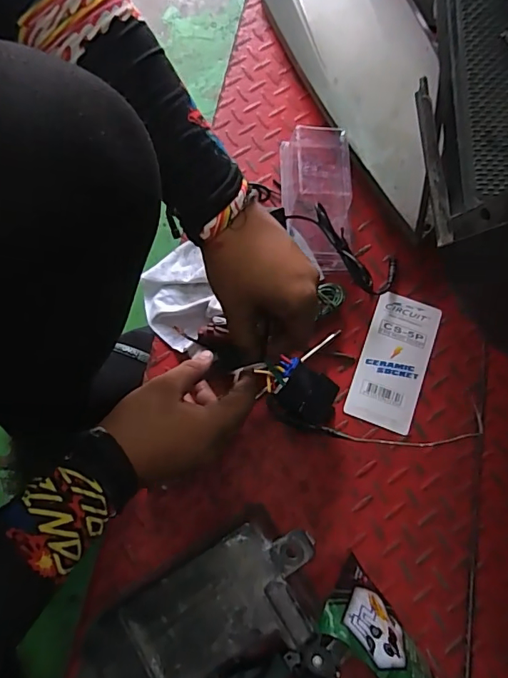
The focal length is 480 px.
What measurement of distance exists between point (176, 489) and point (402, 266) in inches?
13.69

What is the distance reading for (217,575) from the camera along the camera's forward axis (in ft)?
1.182

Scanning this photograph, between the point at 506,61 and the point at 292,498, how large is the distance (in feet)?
1.265

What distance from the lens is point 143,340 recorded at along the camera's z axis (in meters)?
0.635

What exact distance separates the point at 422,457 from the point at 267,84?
49.8 cm

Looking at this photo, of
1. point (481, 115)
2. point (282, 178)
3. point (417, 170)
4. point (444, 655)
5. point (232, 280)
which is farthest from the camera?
point (282, 178)

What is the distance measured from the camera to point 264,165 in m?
0.597

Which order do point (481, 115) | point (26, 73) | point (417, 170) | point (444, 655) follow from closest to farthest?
point (26, 73)
point (481, 115)
point (444, 655)
point (417, 170)

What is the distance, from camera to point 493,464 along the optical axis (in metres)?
0.499

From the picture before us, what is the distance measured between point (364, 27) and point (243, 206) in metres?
0.392

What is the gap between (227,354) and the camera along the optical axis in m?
0.490

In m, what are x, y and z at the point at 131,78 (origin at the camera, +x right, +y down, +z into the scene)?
(-0.077, -0.162, 0.298)

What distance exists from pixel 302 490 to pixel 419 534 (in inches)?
4.63

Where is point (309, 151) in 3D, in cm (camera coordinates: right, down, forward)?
(6.6, -22.9, 59.1)

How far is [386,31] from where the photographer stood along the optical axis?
574 millimetres

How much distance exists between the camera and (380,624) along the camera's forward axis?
0.392 meters

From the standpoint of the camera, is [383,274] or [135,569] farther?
[383,274]

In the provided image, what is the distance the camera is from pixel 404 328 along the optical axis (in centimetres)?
53.6

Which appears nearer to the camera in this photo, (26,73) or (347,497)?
(26,73)

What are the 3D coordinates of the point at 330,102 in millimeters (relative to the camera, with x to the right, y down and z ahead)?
(93, -291, 598)

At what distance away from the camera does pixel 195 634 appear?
1.146 feet

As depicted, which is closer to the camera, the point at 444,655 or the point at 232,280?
the point at 232,280

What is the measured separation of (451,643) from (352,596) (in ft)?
0.410
